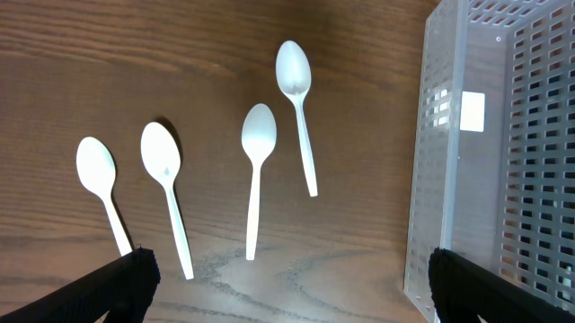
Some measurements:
**Question:** How far in the gripper's pointing direction does the white utensil handle at <182, 247> lie beyond the fingertips? Use millimeters.
**Answer:** 167

**Question:** How far left/right must the TCP travel to sit in line with the white utensil handle at <182, 247>? Use millimeters. Use signs: + is left.
**Answer:** 113

**Question:** In gripper-forward terms, how far away is the white plastic spoon at <160, 153> from the tips? Use millimeters.
**Answer:** 207

**Question:** Lateral offset direction of the white plastic spoon at <160, 153> relative to the TCP: left or right?
**Answer:** left

